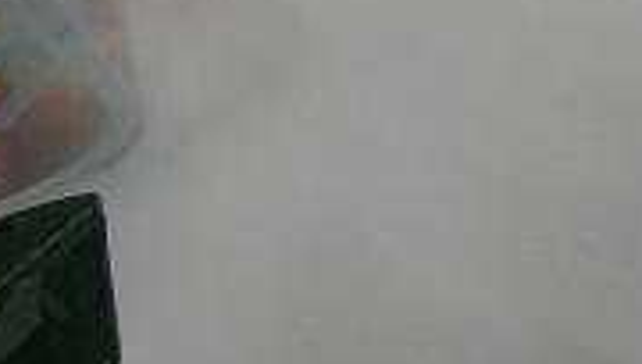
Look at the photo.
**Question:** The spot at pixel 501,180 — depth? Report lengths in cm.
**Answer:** 17.4 cm

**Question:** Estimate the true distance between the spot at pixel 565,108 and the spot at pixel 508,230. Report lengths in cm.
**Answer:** 3.6 cm

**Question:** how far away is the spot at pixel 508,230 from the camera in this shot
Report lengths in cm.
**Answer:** 16.6 cm

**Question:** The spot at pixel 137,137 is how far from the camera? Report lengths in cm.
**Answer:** 22.7 cm

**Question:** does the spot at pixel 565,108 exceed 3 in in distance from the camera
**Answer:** Yes

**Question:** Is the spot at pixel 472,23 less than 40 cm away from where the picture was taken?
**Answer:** Yes

